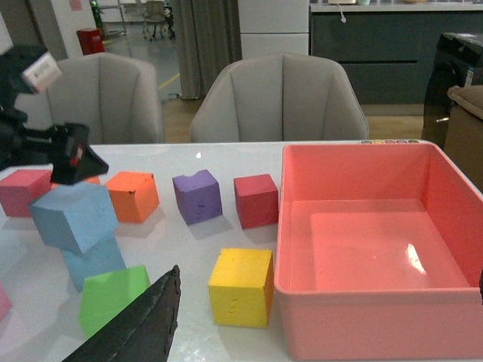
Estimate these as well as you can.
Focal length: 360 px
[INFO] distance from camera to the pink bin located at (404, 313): 0.319 meters
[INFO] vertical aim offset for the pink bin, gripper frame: down 0.182 meters
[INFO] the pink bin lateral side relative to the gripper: right
